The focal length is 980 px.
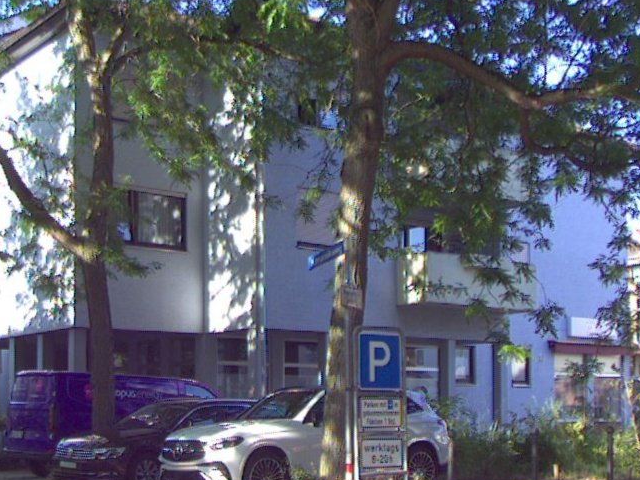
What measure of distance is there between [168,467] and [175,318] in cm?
1039

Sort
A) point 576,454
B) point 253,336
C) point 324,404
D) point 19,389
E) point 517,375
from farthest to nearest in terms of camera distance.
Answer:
point 517,375, point 253,336, point 19,389, point 576,454, point 324,404

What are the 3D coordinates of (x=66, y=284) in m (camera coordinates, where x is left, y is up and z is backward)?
(5.17, -0.82, -19.67)

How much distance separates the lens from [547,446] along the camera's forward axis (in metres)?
17.4

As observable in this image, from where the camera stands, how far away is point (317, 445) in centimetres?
1238

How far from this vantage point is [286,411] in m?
13.5

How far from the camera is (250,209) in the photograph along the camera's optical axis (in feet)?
74.3

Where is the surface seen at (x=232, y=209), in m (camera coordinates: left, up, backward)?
(2.07, 0.68, -23.09)

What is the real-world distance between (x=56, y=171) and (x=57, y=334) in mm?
5799

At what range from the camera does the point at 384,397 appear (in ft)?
36.0

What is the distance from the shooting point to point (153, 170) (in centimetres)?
2338

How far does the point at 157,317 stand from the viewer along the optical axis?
2289cm

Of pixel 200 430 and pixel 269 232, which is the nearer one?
pixel 200 430

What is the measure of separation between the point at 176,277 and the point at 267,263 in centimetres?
233

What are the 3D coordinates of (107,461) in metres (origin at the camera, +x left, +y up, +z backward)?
(3.17, -3.14, -14.21)

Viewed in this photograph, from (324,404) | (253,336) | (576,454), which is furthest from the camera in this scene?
(253,336)

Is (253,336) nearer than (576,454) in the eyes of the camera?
No

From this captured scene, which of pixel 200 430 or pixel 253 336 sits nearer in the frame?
pixel 200 430

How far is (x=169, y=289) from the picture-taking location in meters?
23.3

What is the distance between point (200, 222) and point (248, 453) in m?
11.7

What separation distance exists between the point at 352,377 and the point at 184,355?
1821 centimetres

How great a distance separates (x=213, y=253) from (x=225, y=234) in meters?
0.66

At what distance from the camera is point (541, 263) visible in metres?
33.1
